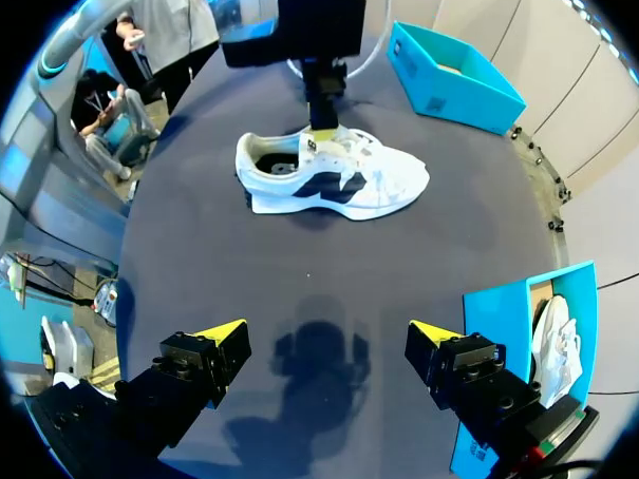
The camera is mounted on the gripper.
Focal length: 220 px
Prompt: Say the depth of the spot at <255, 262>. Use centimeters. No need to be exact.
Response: 32

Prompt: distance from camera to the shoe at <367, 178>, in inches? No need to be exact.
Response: 11

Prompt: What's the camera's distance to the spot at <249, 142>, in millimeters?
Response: 260

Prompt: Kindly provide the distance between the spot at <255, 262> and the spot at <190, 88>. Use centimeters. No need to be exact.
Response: 62

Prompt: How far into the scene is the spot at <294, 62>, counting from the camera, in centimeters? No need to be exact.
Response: 50

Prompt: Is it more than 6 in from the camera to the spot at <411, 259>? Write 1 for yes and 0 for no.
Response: 1

